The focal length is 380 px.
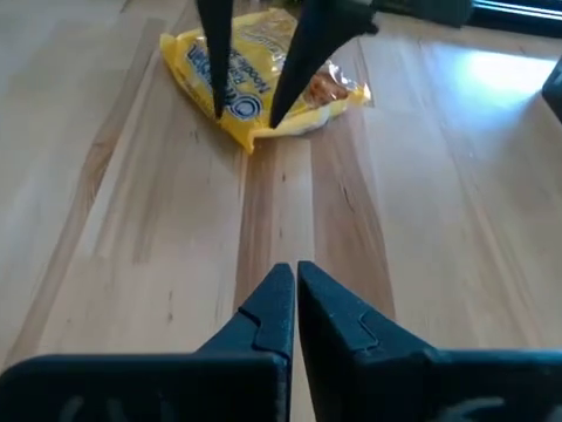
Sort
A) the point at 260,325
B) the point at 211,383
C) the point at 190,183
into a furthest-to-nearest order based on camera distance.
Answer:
the point at 190,183 → the point at 260,325 → the point at 211,383

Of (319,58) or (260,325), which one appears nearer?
(260,325)

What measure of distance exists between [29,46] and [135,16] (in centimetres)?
9.6

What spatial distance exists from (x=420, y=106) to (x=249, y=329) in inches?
12.32

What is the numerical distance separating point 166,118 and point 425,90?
0.228m

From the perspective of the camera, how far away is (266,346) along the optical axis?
6.0 cm

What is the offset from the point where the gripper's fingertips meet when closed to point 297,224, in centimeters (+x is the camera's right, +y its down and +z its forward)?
(0.5, -1.0, 12.4)

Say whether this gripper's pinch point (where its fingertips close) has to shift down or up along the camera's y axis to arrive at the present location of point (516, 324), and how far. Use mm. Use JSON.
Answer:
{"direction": "down", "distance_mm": 45}

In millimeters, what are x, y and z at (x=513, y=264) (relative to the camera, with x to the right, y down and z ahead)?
(145, 33, 243)

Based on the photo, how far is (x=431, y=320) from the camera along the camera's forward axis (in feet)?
0.691

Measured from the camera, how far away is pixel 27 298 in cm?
17.9

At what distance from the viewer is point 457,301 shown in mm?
221

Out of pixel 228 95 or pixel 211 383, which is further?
pixel 228 95

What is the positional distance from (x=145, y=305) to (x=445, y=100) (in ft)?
0.983

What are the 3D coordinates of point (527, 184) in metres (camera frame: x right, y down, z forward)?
(0.184, -0.020, 0.292)

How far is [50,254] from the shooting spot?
194 millimetres

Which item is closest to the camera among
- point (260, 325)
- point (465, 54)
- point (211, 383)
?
point (211, 383)

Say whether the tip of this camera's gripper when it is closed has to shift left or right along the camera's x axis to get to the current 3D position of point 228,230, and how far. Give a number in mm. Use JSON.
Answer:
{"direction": "left", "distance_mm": 36}

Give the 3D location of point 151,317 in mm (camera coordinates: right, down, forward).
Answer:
(-64, 53, 185)

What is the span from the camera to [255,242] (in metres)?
0.221

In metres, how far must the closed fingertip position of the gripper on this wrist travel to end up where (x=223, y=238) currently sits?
0.116

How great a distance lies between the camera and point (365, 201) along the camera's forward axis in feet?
0.835

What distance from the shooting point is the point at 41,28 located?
1.018 ft

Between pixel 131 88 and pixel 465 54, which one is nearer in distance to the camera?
pixel 131 88

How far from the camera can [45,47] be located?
0.296 meters

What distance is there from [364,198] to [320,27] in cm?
11.3

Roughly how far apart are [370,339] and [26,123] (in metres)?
0.272
